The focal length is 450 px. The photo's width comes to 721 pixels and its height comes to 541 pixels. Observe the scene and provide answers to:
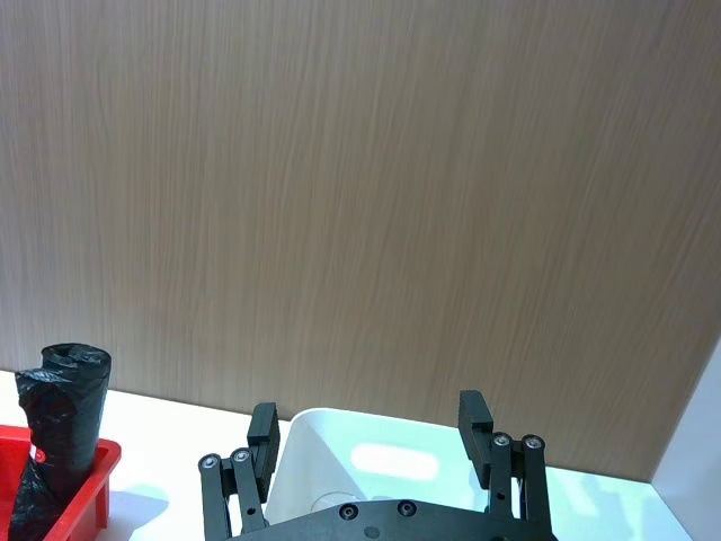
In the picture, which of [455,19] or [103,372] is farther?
[455,19]

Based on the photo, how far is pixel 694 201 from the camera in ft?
1.30

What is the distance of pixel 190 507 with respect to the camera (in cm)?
40.4

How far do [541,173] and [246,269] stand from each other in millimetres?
306

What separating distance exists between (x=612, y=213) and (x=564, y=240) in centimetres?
4.7

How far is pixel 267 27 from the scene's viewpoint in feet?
1.28

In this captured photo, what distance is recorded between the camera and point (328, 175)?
42.8 cm

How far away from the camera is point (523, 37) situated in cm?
36.9

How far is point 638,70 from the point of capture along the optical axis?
36.8 centimetres

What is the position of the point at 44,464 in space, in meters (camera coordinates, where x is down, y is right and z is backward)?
(0.139, -0.224, -0.315)

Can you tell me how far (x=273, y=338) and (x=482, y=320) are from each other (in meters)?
0.23

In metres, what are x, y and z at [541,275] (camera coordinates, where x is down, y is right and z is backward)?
(0.004, 0.181, -0.437)

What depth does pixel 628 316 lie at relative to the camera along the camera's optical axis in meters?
0.44

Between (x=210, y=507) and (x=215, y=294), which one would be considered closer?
(x=210, y=507)

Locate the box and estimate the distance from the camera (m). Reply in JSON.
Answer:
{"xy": [394, 457], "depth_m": 0.382}

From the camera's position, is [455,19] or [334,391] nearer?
[455,19]

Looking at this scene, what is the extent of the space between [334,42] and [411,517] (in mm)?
387

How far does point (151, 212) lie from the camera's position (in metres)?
0.46
